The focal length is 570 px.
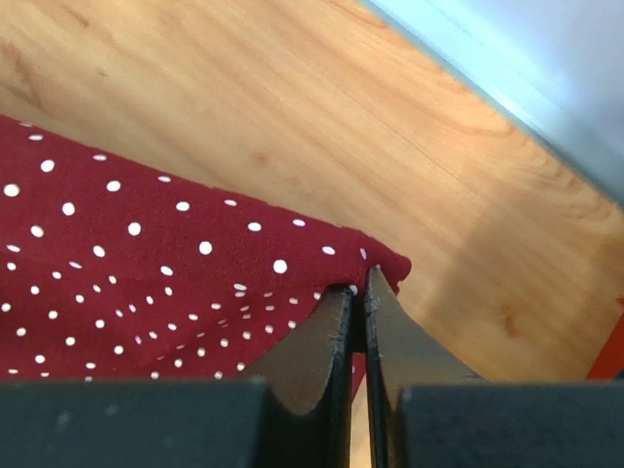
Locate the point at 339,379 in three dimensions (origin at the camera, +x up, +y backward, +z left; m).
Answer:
(-0.020, -0.081, -0.004)

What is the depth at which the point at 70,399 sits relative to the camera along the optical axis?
0.116ft

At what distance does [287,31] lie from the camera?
0.903ft

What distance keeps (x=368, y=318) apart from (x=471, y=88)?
0.215 meters

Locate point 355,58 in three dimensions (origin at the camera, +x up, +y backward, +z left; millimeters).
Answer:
(88, -278, -22)

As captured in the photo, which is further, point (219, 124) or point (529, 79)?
point (529, 79)

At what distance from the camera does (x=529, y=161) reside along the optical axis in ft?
0.937

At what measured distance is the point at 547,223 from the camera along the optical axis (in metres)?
0.285

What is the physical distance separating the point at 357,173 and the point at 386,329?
7.16 inches

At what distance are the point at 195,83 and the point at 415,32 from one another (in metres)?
0.114

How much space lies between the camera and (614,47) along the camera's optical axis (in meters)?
0.246

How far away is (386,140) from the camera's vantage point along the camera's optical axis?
278mm

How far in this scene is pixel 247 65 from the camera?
0.272 m

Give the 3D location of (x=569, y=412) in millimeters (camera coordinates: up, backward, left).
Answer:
(-10, -32, -15)

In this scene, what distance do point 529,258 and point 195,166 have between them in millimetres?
172

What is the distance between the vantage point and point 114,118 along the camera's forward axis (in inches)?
10.38

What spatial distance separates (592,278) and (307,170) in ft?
0.524

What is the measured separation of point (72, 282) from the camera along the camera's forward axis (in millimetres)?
225

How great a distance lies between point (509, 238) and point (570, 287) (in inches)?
1.65

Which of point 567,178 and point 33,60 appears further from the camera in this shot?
point 567,178
